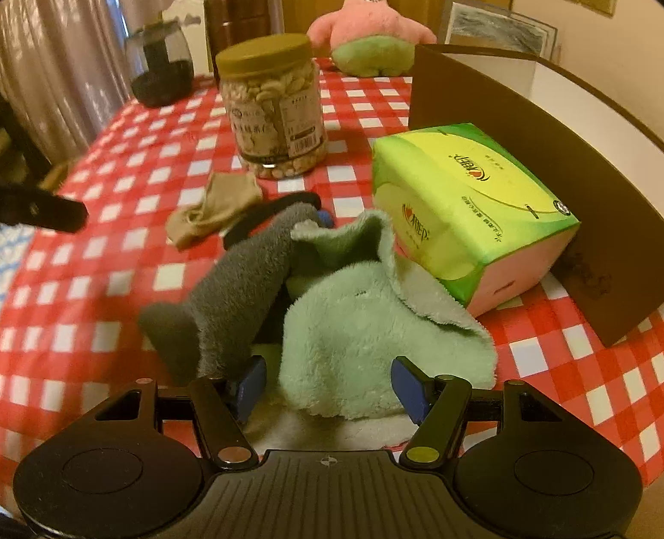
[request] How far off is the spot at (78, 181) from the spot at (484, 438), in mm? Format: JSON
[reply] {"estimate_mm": 560}
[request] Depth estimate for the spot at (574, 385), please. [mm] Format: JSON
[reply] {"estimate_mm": 175}
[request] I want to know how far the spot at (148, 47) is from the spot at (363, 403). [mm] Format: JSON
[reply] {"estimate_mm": 622}
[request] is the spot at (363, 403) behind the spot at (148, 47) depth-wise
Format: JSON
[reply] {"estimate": false}
